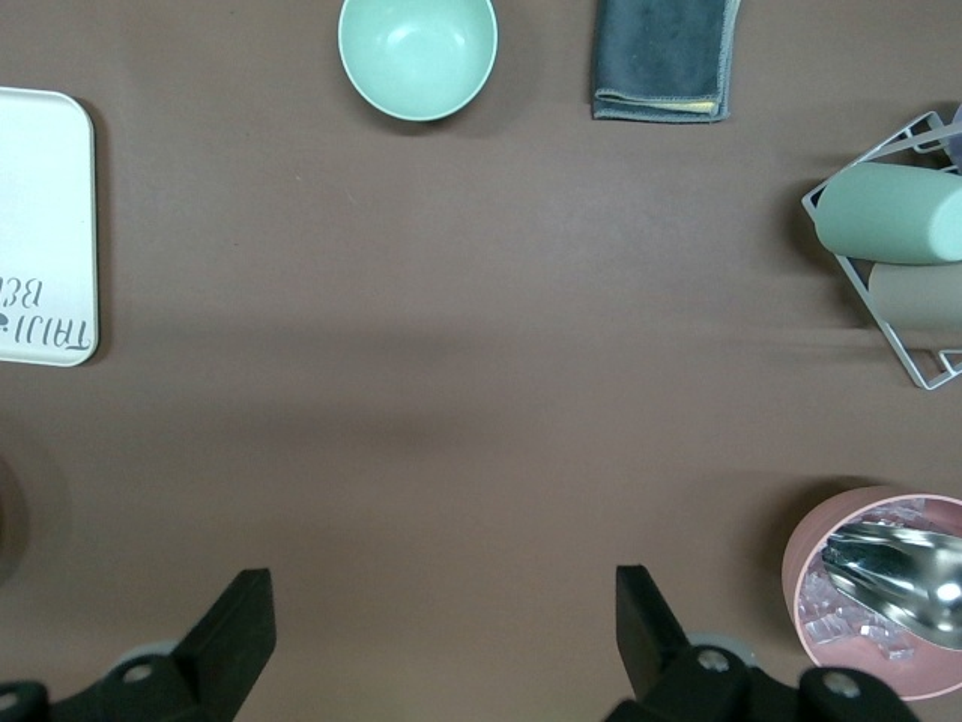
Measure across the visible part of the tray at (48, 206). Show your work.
Physical span ≈ 26.8 cm
Opposite edges: (48, 92), (48, 364)
Apparent span = 364 - 92 = 272 px
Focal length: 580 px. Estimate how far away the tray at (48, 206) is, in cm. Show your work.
Depth = focal length · physical span / apparent span = 580 · 26.8 / 272 = 57.1 cm
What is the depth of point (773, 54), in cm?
52.8
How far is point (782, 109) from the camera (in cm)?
53.5
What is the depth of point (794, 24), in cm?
52.4
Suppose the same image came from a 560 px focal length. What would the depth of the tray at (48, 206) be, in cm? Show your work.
Depth = focal length · physical span / apparent span = 560 · 26.8 / 272 = 55.2 cm
